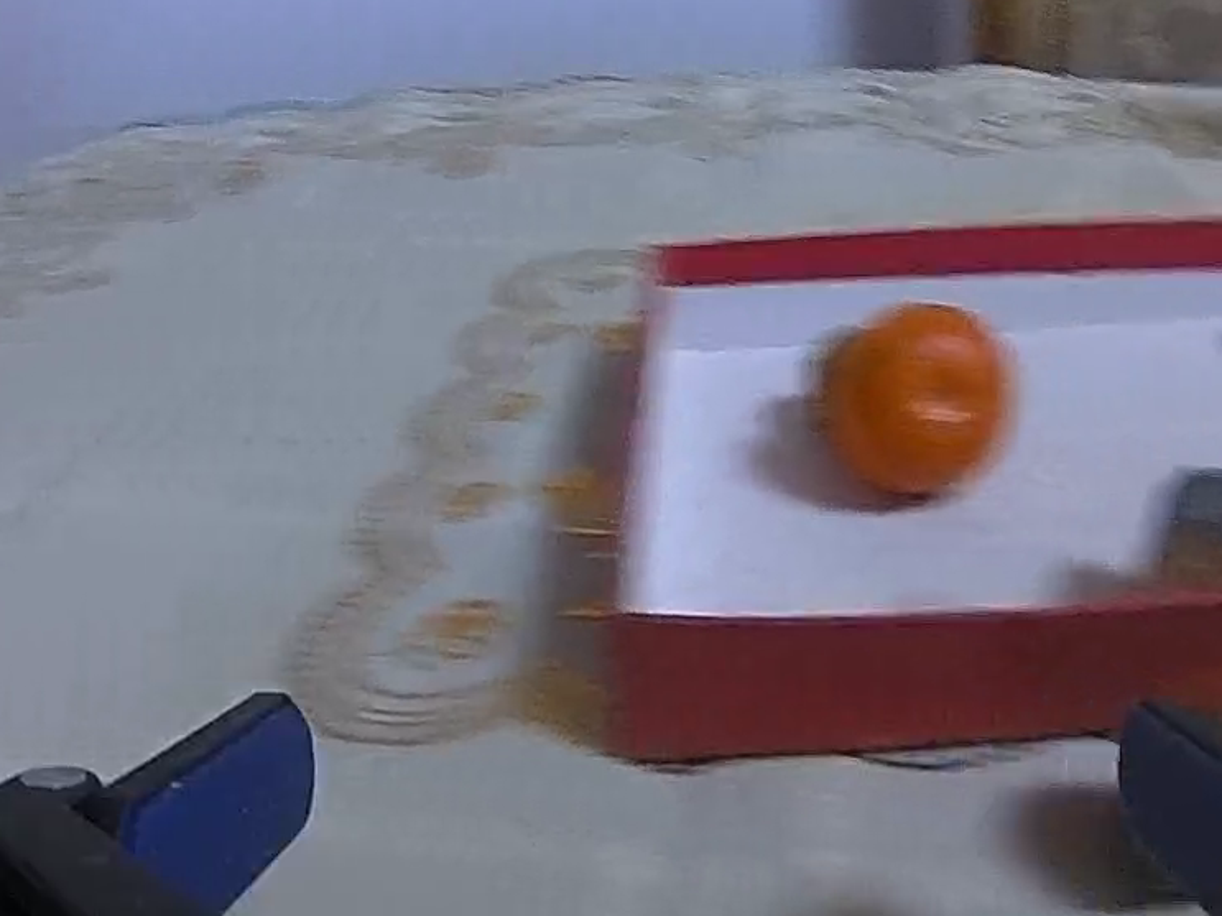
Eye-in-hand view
**Moving the orange fruit at column 911, row 395 away from the photo's centre by pulling: which side is the puller on, right or left?**
right

**To centre the red tray at column 958, row 617 in the photo, should the red tray at column 958, row 617 be slid left or right, as seen from the camera?**
left

